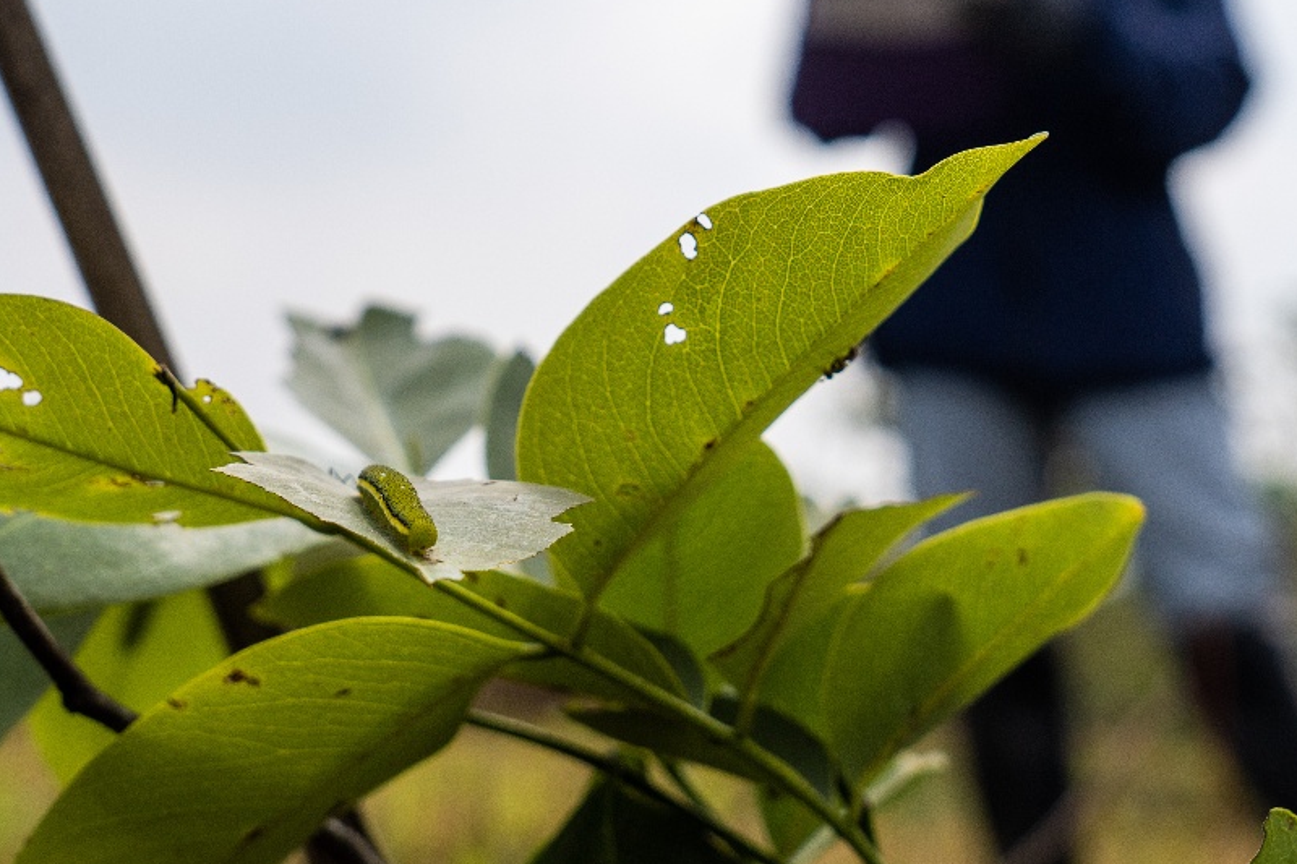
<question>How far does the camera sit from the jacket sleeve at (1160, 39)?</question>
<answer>Roughly 2.70 m.</answer>
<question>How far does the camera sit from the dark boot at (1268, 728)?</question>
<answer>Roughly 2.72 m.</answer>
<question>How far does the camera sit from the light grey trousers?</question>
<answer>Roughly 2.72 m.</answer>
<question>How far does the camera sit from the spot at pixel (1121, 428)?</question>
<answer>Roughly 2.73 m.</answer>
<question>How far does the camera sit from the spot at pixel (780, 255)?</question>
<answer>Roughly 1.05 m.</answer>
